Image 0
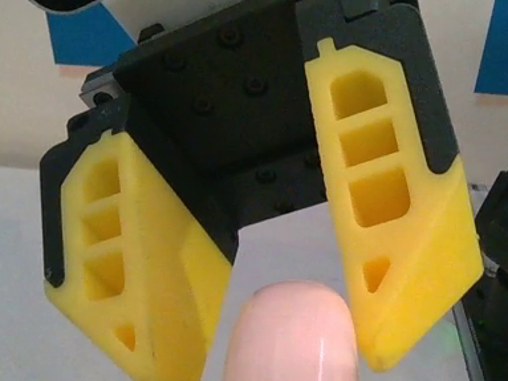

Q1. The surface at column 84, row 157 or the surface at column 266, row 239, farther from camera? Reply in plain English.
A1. The surface at column 266, row 239 is more distant.

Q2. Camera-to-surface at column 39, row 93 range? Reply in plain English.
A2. Depth: 734 millimetres.

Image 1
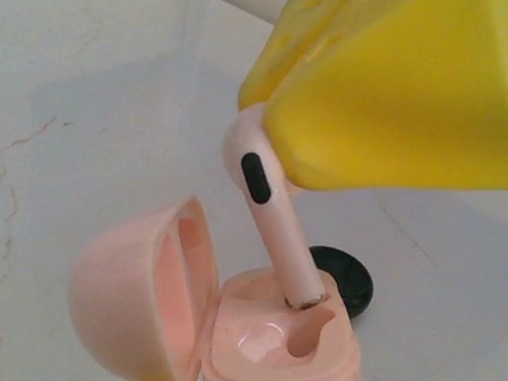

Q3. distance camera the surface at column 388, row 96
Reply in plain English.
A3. It's 71 millimetres away.

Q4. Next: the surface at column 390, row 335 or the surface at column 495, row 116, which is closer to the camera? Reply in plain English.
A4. That would be the surface at column 495, row 116.

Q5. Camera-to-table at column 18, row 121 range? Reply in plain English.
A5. Estimated at 363 millimetres.

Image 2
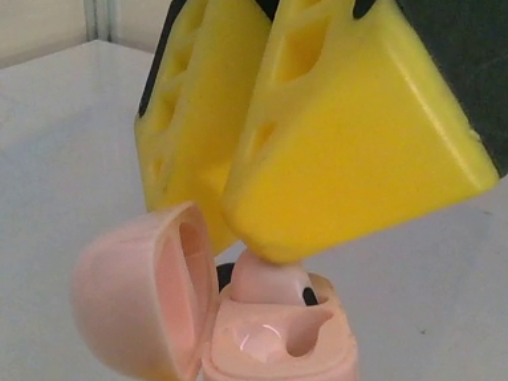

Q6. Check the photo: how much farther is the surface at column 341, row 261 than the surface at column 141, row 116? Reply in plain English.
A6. Roughly 269 millimetres farther from the camera.

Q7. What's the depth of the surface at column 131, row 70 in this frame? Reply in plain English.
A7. Roughly 714 millimetres from the viewpoint.

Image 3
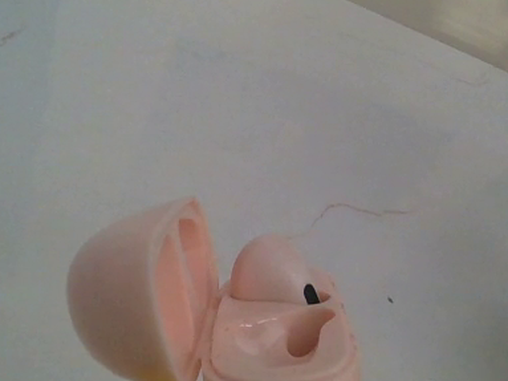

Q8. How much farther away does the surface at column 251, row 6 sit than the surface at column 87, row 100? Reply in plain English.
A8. Looks like 149 millimetres.

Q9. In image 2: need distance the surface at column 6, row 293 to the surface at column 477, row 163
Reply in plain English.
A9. I'd say 331 millimetres.

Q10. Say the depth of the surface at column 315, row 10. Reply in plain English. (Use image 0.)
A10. The camera is 120 millimetres from the surface at column 315, row 10.

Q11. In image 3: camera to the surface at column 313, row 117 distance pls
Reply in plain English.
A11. The depth is 383 millimetres.

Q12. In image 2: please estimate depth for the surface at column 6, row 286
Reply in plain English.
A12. Around 342 millimetres.

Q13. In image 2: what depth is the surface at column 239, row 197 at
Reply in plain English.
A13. Roughly 78 millimetres from the viewpoint.

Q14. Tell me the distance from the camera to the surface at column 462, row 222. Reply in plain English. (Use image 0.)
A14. It's about 94 millimetres away.

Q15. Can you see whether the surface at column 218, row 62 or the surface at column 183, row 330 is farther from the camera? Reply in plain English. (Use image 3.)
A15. The surface at column 218, row 62, by depth.

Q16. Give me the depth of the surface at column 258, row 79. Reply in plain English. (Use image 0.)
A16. Somewhere near 143 millimetres.

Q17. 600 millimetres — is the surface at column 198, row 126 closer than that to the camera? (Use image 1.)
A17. yes

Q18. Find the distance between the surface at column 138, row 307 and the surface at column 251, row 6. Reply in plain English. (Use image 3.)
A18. That's roughly 415 millimetres.

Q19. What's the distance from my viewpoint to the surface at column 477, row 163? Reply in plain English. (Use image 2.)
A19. Roughly 76 millimetres.

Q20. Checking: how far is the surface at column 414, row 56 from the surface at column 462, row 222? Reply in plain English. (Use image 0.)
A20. roughly 34 millimetres

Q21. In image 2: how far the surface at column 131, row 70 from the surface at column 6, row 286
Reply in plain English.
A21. That's roughly 431 millimetres.

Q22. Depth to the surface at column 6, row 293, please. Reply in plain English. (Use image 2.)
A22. Depth: 336 millimetres.

